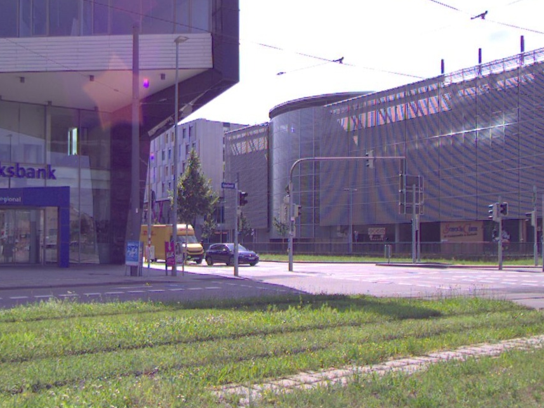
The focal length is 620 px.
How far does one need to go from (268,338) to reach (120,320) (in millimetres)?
2273

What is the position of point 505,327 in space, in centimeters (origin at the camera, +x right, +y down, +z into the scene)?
(345, 180, 1019)

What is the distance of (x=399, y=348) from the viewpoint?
8257mm

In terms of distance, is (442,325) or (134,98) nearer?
(442,325)

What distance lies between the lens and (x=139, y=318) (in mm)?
10171

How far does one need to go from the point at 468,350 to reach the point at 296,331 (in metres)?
2.28

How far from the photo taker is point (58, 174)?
33011 millimetres

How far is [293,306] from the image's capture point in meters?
11.8

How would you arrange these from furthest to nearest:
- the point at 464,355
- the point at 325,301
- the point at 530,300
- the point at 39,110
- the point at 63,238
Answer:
the point at 39,110, the point at 63,238, the point at 530,300, the point at 325,301, the point at 464,355

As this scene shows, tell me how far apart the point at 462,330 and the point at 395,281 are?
1262 cm

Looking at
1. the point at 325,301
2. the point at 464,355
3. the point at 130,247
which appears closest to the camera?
the point at 464,355

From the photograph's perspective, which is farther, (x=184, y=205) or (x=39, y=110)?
(x=184, y=205)

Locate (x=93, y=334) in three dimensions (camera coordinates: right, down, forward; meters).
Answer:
(-2.41, 1.68, 8.11)

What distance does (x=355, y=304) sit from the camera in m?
12.7

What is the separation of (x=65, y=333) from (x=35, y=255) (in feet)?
97.4

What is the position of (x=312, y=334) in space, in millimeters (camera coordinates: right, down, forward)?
(536, 1757, 8932)

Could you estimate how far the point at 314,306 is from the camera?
1217 centimetres

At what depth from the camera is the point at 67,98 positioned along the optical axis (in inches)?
1241

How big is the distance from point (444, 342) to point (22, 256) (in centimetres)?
3087

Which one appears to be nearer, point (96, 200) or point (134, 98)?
point (134, 98)

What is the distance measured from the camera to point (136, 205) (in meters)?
22.5

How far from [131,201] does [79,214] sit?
57.1ft

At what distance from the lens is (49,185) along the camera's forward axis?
96.9 feet
